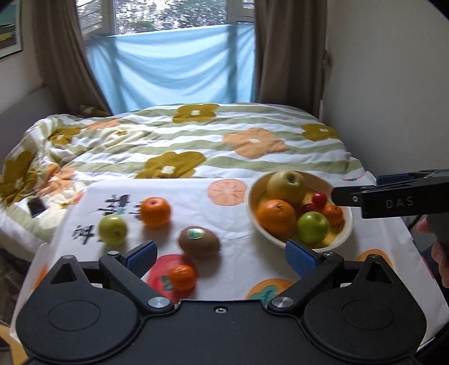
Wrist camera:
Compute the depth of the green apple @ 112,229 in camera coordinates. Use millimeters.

Approximately 298 mm.

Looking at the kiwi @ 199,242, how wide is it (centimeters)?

6.1 cm wide.

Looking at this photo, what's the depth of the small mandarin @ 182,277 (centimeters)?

Looks like 25.7 cm.

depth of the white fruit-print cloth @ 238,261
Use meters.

Maybe 0.303 m.

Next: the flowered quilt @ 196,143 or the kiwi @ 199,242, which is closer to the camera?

The kiwi sits closer.

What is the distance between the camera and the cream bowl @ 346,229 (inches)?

Looks like 12.0 in.

